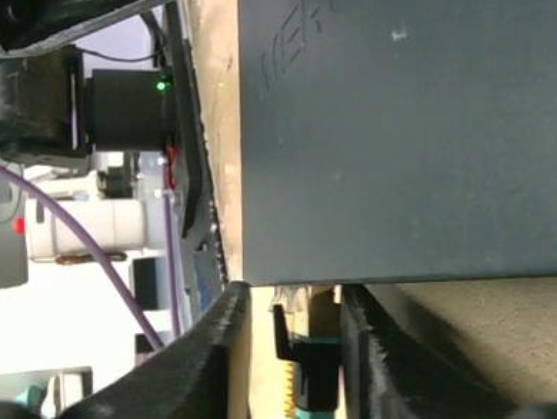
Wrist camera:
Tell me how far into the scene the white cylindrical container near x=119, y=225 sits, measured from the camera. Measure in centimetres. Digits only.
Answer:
85
